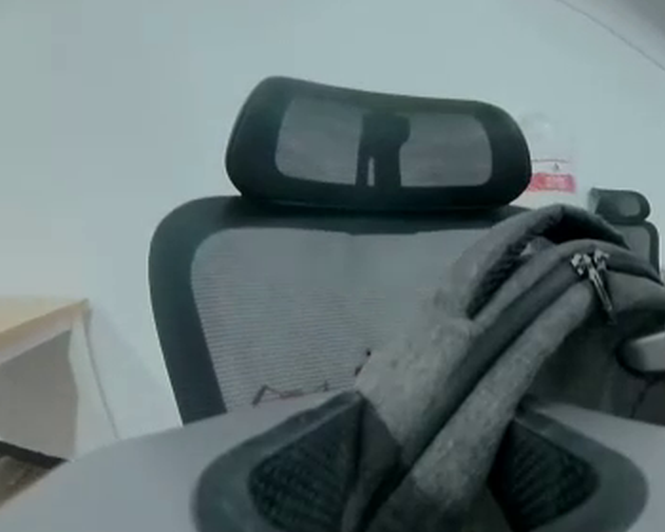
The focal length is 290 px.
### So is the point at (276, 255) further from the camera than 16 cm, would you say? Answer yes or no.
Yes.

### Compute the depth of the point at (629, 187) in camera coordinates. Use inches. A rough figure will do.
34 in.

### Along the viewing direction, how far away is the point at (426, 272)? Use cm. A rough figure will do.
31 cm.

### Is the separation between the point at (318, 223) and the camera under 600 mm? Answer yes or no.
Yes.

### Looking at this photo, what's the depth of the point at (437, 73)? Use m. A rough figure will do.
0.80 m.

